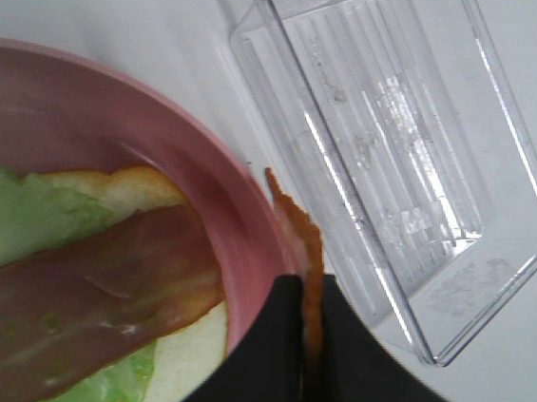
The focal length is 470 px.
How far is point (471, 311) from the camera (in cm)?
24.1
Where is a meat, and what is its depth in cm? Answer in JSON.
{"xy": [83, 303], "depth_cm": 15.3}
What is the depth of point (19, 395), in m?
0.140
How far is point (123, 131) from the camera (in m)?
0.186
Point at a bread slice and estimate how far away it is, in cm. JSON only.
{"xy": [188, 354], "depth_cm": 17.1}
